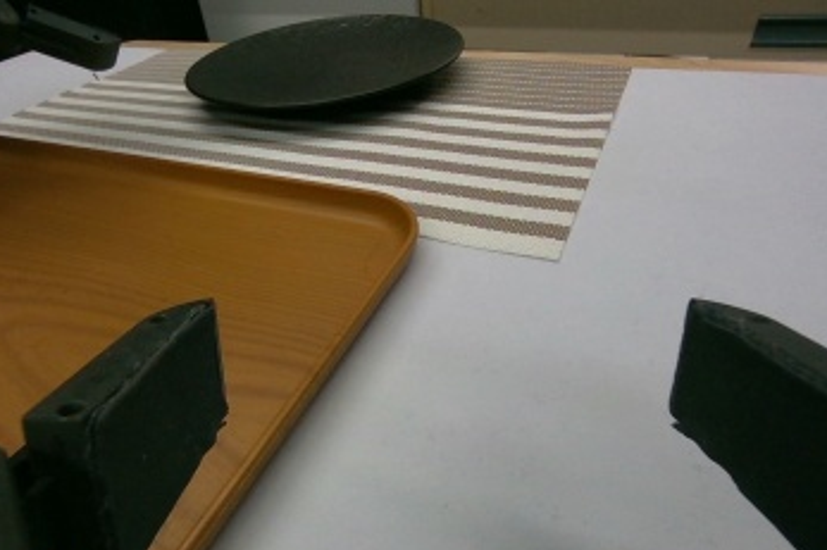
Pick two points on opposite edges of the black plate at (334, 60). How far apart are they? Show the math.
True size ≈ 20.3 cm
Opposite edges: (186, 85), (461, 39)
Size in pixels = sqrt((461 - 186)^2 + (85 - 39)^2) = 279 px
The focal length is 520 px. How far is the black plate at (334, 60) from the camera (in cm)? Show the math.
Depth = focal length * true size / size in pixels = 520 * 20.3 / 279 = 37.8 cm
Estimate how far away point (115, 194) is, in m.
0.28
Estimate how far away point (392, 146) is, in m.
0.31
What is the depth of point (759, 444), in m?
0.08
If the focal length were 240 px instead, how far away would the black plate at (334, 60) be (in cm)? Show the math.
Depth = focal length * true size / size in pixels = 240 * 20.3 / 279 = 17.5 cm
